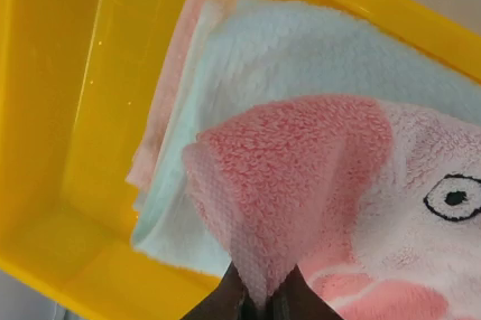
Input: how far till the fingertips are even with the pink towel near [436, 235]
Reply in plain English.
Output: Approx. 7 mm.
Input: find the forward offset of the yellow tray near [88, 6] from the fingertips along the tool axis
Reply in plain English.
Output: 151 mm more.
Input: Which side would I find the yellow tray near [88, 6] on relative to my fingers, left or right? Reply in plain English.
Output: Looks like left.
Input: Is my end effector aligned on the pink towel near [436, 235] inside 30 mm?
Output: no
